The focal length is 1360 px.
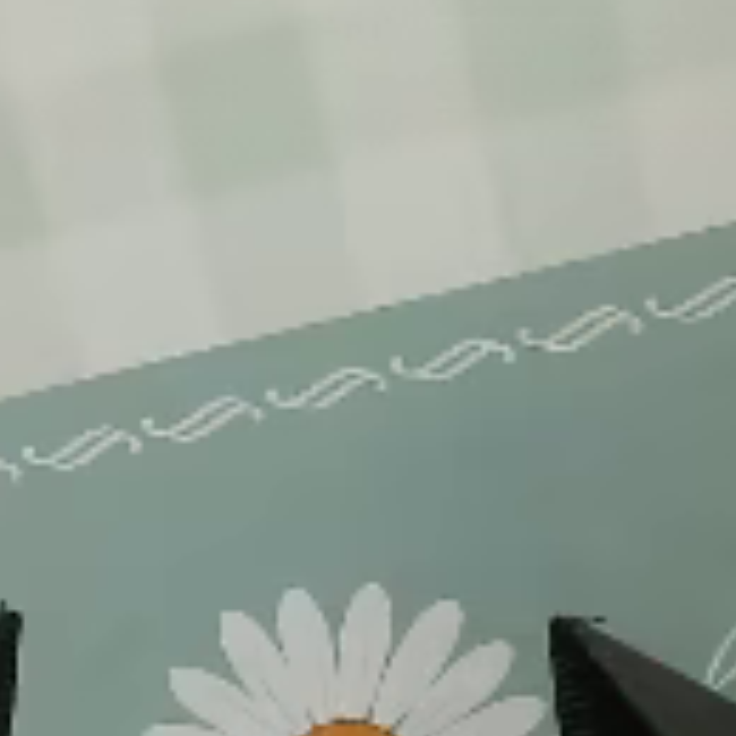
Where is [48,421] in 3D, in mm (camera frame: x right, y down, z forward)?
(-87, 15, 368)

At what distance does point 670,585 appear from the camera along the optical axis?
0.378 m

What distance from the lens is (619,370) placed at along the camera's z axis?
1.210 ft

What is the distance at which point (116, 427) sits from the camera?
0.368 metres

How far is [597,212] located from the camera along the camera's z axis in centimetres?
36.2

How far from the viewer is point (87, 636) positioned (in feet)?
1.235

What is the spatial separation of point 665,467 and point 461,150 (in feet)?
0.334

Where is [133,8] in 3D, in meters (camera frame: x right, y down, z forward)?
(-0.060, -0.092, 0.352)

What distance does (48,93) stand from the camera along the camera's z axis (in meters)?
0.355

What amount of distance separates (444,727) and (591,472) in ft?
0.274

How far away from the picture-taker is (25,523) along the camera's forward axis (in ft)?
1.219

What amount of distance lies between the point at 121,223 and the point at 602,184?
0.415 ft

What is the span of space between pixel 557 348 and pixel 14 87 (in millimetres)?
158

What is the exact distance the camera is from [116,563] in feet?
1.226

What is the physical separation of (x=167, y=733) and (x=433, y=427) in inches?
4.56

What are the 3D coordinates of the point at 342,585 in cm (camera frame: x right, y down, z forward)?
(-0.7, 6.1, 37.6)

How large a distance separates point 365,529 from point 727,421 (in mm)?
102

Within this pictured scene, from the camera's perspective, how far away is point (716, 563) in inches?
14.85
